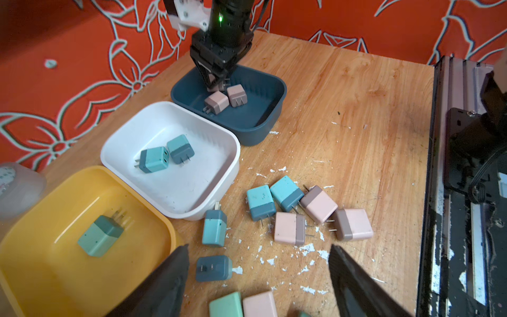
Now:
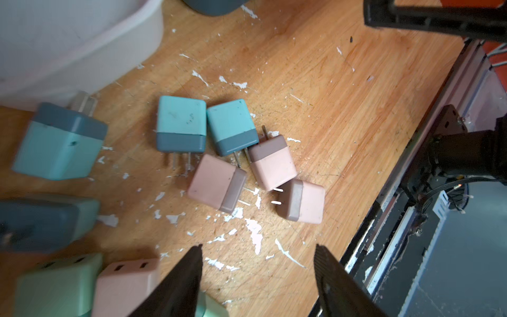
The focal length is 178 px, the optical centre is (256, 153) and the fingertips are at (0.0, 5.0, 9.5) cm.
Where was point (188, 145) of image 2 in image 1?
[266, 210]
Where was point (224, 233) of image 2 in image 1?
[306, 264]
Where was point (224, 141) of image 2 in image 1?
[284, 201]
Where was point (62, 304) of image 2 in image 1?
out of view
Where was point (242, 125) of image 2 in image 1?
[291, 188]
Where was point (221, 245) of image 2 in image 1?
[308, 274]
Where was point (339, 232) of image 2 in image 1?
[403, 244]
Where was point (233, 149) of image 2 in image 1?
[290, 203]
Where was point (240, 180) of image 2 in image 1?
[301, 220]
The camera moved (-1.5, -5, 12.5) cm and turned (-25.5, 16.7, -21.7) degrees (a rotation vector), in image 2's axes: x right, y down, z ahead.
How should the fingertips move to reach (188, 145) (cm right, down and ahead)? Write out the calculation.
Same point in image 1: (266, 210)
Lens distortion: small, but non-square pixels can throw off triangulation
Estimated depth ≈ 15.6 cm
Right of the camera = (x - centre x) × depth / focal length = (188 - 256) × 15.6 / 178 = -6.0 cm
Down from the camera = (y - centre y) × depth / focal length = (145 - 153) × 15.6 / 178 = -0.7 cm
Offset = (right, down, depth) - fingertips = (-6.0, -0.7, 15.6) - (0.0, 5.0, 9.5) = (-6.0, -5.7, 6.1) cm
Between the fingers? no
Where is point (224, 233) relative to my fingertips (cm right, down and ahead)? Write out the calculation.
Same point in image 1: (306, 264)
Lens distortion: small
With the camera's turn undone = (306, 264) rotated by (25.5, -16.7, 21.7) degrees = (226, 173)
Disparity in y = 173 - 233 = -60 px
Pixels from centre = 173 - 153 = 20 px
Depth = (focal length × move down - pixels from centre × move ahead) / disparity = (178 × (-5) - 20 × 12.5) / (-60) = (-890 - 250) / (-60) = -1140 / (-60) = 19.0 cm
Right of the camera ≈ -3.4 cm
Down from the camera ≈ 8.0 cm
Offset = (right, down, depth) - fingertips = (-3.4, 8.0, 19.0) - (0.0, 5.0, 9.5) = (-3.4, 3.0, 9.5) cm
Between the fingers? no
